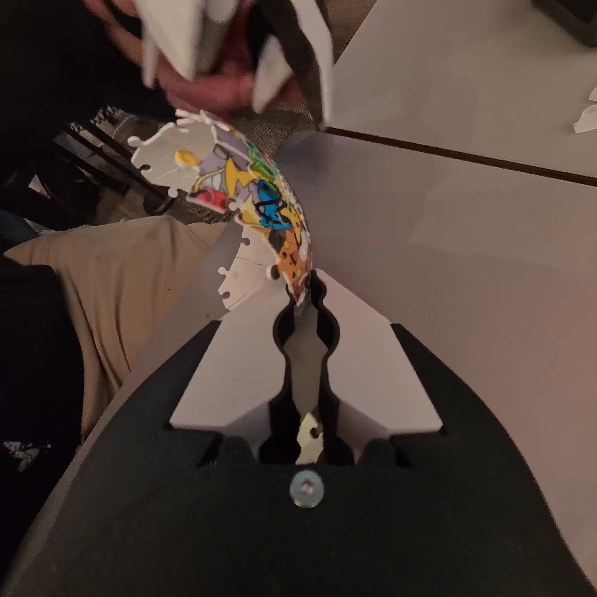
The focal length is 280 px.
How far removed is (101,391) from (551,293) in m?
0.39

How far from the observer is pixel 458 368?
0.13m

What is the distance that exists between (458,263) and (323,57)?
0.403ft

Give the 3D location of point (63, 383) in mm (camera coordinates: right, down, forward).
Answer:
(-233, 84, 284)

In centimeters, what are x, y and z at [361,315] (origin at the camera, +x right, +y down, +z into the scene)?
(2.2, 0.6, 9.8)

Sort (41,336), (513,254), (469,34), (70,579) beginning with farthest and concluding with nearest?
(41,336) → (469,34) → (513,254) → (70,579)

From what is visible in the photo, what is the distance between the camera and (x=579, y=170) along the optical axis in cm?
14.2

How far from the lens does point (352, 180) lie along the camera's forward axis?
0.19 metres

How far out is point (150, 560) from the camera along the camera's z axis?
1.66 inches

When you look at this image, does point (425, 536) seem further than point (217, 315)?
No

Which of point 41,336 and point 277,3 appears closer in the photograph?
point 277,3

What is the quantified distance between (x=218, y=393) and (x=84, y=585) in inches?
1.43

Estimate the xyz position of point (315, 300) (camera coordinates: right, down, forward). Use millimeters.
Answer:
(8, 1, 127)

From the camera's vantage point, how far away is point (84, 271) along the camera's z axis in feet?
1.05

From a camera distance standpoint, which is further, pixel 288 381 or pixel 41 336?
pixel 41 336

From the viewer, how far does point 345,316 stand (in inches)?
3.84

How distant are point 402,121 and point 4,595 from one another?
45.4 cm

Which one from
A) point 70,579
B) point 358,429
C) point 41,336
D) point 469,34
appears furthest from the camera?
point 41,336

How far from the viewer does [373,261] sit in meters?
0.17

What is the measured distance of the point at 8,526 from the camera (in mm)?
233

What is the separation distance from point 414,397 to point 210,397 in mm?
51

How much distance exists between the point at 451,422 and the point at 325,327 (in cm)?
5.1

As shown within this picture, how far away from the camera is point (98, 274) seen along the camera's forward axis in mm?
316
